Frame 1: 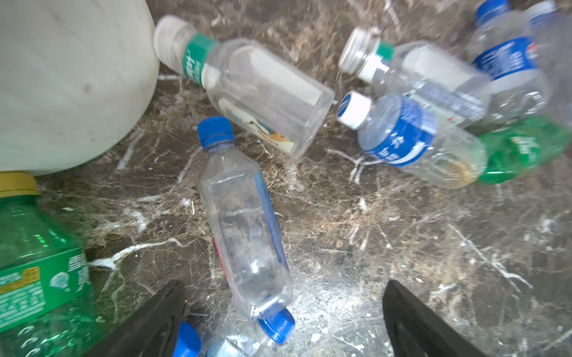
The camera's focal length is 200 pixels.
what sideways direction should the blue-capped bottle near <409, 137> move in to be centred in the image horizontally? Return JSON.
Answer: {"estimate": "left"}
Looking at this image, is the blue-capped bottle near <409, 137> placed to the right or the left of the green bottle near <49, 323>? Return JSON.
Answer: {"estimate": "right"}
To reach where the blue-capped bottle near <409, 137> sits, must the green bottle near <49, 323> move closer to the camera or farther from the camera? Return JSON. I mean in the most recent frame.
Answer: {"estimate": "farther"}
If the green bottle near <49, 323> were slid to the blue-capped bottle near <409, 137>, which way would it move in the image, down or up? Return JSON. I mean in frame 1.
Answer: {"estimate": "up"}
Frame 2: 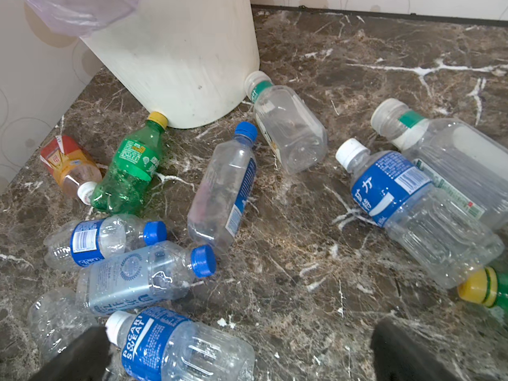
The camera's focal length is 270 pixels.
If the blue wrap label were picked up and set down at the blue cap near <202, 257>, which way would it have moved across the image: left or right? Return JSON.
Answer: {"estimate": "left"}
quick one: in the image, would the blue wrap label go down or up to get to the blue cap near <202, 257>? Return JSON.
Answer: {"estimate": "down"}
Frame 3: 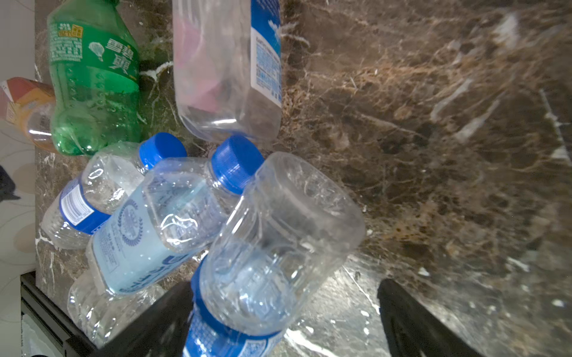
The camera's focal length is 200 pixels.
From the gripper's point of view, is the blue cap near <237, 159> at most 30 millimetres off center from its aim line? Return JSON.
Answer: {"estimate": false}
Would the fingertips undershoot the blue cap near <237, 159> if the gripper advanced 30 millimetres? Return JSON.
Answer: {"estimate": true}
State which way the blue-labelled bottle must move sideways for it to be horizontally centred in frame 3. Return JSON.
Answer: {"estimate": "right"}
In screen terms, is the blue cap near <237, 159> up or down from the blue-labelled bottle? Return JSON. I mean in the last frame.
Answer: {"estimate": "up"}
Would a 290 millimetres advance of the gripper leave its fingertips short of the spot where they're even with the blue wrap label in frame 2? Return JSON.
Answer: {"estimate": false}
